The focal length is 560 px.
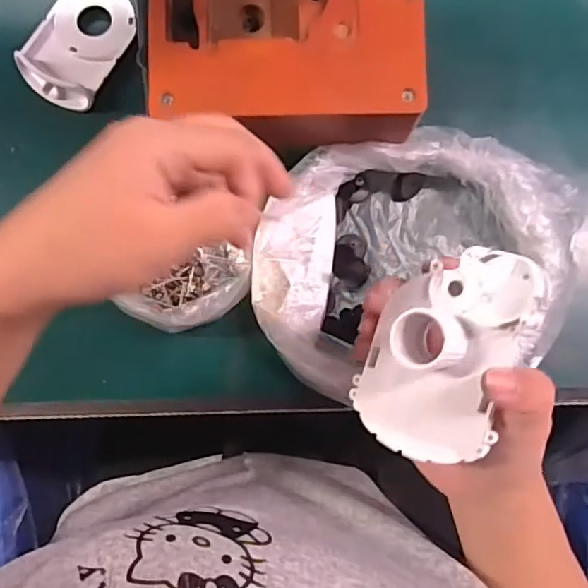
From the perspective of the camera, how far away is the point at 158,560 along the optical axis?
9.10 inches

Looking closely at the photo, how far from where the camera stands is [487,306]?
0.840ft

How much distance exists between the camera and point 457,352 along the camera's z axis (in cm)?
26.1

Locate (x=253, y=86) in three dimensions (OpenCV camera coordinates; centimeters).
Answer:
(-2.3, -11.4, 31.2)

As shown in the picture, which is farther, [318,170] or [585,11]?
[585,11]

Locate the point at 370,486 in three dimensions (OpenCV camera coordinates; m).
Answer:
(0.052, 0.132, 0.378)

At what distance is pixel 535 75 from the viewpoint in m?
0.395

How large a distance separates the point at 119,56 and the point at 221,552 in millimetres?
314

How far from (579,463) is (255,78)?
449 mm

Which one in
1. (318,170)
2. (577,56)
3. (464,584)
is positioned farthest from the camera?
(577,56)

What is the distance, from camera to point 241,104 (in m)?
0.311

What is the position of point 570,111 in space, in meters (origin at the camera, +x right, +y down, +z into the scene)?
(0.186, -0.123, 0.393)

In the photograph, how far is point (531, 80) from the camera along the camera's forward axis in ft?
1.295

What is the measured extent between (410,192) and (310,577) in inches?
9.48

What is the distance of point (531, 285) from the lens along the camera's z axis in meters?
0.245

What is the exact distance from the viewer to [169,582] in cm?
22.3

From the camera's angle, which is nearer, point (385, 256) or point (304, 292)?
point (304, 292)

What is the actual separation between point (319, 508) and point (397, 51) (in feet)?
0.885

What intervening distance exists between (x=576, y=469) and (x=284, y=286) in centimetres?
36.9

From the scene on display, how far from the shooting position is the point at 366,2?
12.58 inches

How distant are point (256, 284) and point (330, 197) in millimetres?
70

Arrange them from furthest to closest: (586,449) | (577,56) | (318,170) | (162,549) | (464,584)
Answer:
(586,449) → (577,56) → (318,170) → (464,584) → (162,549)
